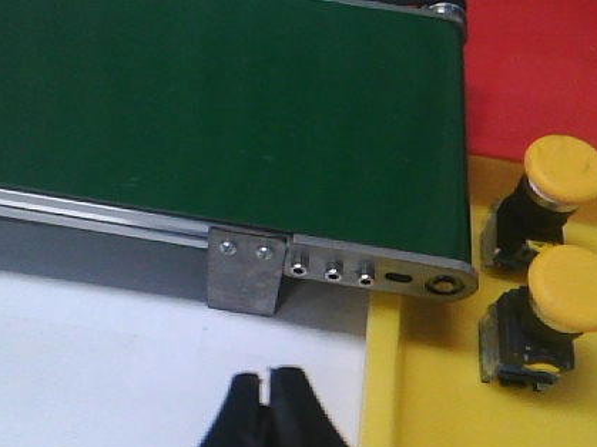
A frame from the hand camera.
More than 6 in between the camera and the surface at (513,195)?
yep
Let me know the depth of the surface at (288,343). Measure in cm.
The depth of the surface at (288,343) is 34 cm.
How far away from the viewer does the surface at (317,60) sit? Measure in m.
From the viewpoint of this photo, the surface at (317,60) is 0.34 m away.
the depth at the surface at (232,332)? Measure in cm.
The distance from the camera to the surface at (232,332) is 34 cm.
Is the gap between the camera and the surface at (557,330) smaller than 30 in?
yep
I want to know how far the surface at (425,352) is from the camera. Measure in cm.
In this image, the depth of the surface at (425,352) is roughly 34 cm.
